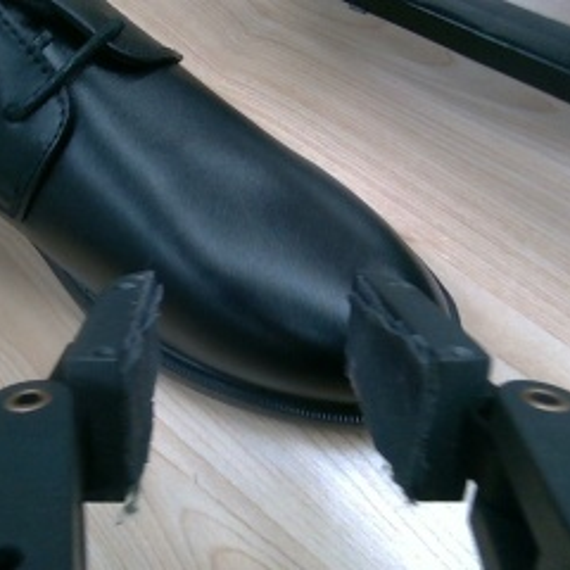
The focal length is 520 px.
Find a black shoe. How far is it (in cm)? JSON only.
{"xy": [20, 100], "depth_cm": 16.3}
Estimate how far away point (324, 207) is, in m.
0.16
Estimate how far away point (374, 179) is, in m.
0.22
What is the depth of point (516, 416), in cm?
6.5
